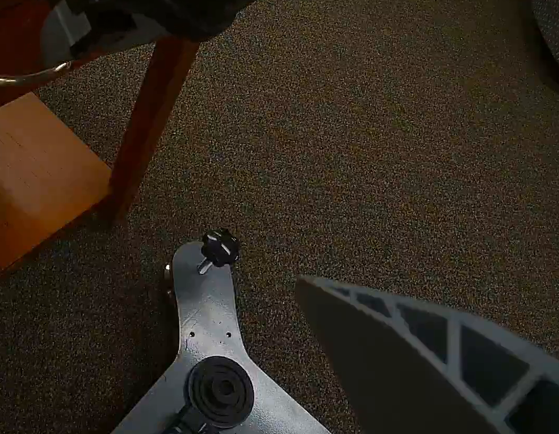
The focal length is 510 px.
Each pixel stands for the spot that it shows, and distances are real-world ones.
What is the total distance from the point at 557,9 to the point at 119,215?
5.881ft

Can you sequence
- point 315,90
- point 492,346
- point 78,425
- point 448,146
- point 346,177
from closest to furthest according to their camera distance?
1. point 492,346
2. point 78,425
3. point 346,177
4. point 315,90
5. point 448,146

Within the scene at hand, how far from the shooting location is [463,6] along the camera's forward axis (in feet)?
6.64

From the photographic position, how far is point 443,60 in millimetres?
1709

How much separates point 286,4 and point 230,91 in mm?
485

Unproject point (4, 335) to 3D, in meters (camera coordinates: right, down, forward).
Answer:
(-0.400, 0.190, 0.710)

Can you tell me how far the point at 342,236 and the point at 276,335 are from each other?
0.28 meters

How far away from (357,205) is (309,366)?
39.9cm

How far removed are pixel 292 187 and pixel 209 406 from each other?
551 millimetres

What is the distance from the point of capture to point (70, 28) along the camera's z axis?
0.804 feet

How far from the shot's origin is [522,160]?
1.58 m

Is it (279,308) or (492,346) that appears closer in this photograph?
(492,346)

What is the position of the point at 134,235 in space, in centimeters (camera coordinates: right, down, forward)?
(-24.9, 4.0, 90.1)

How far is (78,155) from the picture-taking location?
80.8cm

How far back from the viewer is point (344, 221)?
1155 millimetres

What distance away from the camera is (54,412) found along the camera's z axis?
69.7cm

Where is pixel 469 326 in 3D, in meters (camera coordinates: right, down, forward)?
(0.029, 0.016, 0.084)

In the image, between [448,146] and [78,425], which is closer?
[78,425]

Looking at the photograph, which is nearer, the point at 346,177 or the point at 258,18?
the point at 346,177

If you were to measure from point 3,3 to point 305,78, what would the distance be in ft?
3.78

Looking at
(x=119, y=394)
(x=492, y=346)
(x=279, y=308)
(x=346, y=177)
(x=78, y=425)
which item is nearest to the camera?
(x=492, y=346)

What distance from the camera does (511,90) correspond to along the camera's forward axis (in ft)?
5.87

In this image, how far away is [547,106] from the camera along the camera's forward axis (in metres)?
1.83
